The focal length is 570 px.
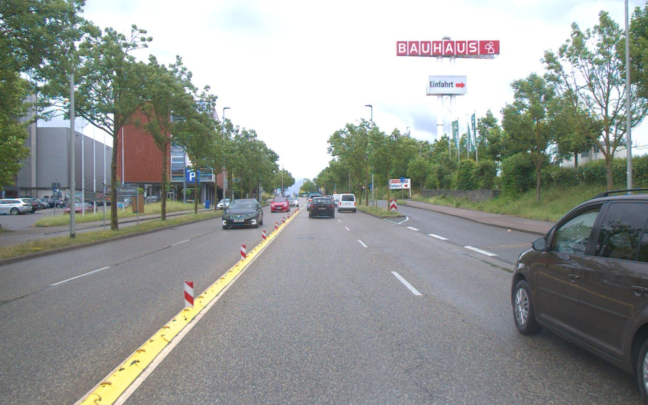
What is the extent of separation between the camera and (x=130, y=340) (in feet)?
22.6

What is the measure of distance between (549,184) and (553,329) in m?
35.2

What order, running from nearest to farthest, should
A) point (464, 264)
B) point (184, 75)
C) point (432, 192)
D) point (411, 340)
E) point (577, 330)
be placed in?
point (577, 330), point (411, 340), point (464, 264), point (184, 75), point (432, 192)

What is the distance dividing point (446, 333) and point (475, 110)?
194ft

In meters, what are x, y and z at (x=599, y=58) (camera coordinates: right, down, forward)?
(11.75, -5.85, 24.45)

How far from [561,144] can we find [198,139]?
2636 centimetres

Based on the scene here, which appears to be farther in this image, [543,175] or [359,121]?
[359,121]

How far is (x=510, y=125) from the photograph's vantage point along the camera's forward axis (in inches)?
1399

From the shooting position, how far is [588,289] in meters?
5.22

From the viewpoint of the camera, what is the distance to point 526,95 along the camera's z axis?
34.9m

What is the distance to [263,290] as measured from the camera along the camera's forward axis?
9.64 meters

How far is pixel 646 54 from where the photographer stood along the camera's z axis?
23814 mm

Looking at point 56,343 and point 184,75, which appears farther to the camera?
point 184,75

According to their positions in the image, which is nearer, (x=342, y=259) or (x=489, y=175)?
(x=342, y=259)

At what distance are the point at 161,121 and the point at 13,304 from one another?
2823cm

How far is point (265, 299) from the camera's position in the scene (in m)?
8.77

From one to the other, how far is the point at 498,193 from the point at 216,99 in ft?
78.2

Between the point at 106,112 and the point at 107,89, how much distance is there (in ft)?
11.7

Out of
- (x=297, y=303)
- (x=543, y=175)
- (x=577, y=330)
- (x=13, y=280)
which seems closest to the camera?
(x=577, y=330)

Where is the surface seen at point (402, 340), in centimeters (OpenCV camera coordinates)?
(87, 145, 636)

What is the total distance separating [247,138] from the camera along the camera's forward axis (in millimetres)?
63774

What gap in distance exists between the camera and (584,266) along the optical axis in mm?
5358

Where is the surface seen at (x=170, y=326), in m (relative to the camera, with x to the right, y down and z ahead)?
(-1.70, 1.32, 6.38)
